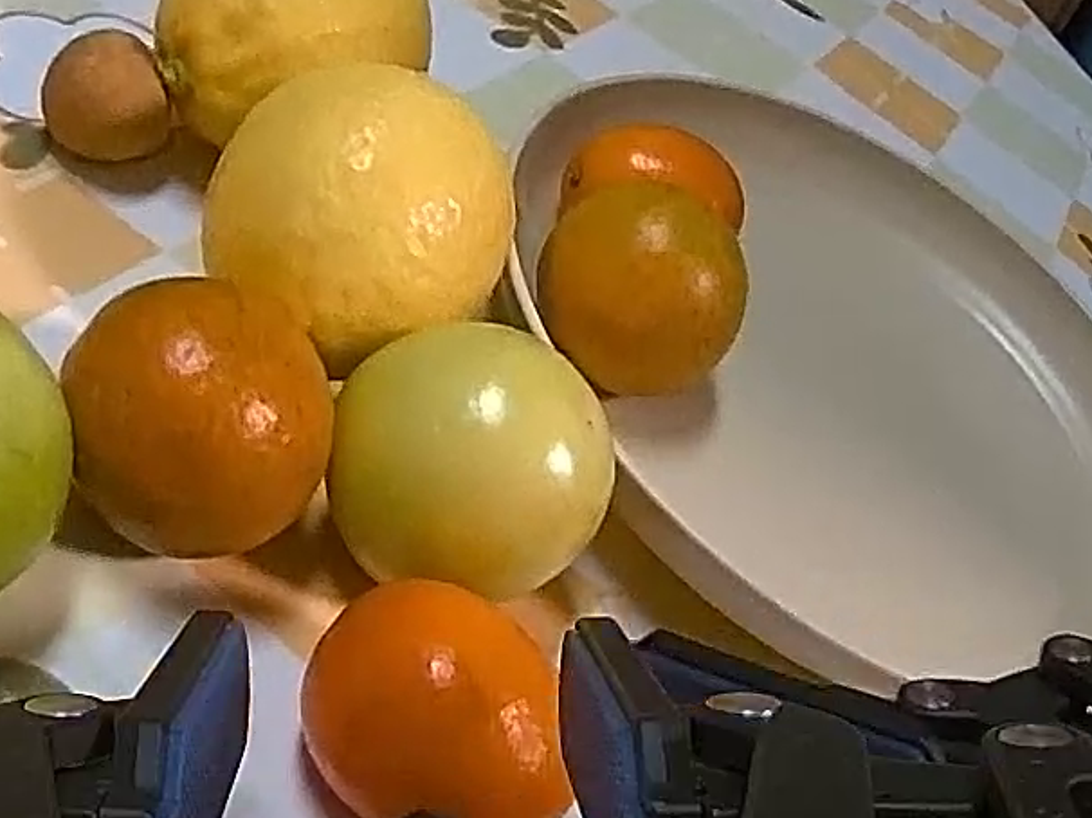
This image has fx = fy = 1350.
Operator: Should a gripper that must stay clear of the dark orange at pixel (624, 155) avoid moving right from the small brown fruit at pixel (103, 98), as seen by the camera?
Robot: yes
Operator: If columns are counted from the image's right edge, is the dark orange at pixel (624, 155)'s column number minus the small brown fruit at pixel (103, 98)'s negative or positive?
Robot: negative
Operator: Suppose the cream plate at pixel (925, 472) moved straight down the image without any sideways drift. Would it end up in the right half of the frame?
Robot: yes
